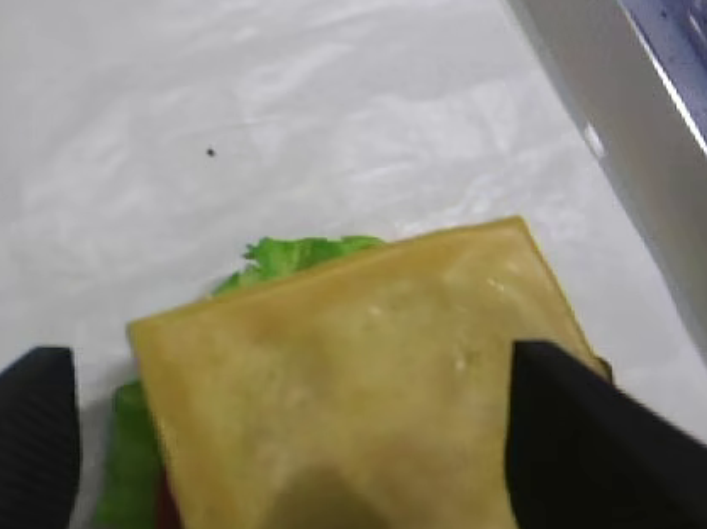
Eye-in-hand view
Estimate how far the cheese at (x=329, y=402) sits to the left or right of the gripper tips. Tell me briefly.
It's 7 mm to the right.
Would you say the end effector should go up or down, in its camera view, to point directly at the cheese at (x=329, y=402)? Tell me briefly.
Camera frame says down.
